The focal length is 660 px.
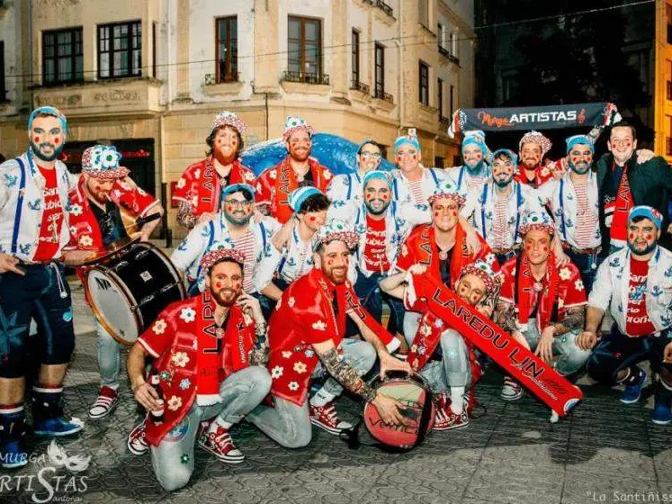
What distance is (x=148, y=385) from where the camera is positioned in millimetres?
3635

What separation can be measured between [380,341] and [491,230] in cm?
232

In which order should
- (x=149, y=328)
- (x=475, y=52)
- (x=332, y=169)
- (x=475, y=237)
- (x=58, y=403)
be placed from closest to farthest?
(x=149, y=328) < (x=58, y=403) < (x=475, y=237) < (x=332, y=169) < (x=475, y=52)

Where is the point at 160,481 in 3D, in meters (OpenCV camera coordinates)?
(-1.00, 1.30, 3.76)

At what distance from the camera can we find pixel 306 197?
513cm

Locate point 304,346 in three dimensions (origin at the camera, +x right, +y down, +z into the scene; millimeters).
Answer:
(-213, 634, 4479)

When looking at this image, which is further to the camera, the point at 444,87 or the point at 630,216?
the point at 444,87

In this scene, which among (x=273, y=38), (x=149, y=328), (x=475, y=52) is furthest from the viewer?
(x=475, y=52)

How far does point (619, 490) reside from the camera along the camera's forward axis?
12.4 feet

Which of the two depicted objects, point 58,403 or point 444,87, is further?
point 444,87

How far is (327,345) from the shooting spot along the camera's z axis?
423 cm

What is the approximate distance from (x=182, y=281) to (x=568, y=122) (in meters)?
11.5

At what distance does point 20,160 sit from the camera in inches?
167

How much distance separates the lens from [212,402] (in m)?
3.92

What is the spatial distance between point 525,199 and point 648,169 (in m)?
1.11

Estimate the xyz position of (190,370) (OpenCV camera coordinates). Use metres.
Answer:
(-0.84, 0.69, 3.84)

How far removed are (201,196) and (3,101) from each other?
20.5m

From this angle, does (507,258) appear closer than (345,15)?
Yes

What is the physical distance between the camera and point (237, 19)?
66.0 ft

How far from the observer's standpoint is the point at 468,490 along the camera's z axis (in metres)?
3.78

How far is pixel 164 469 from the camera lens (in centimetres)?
374

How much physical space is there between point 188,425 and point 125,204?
2.22 m

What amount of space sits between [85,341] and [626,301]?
5.73 meters
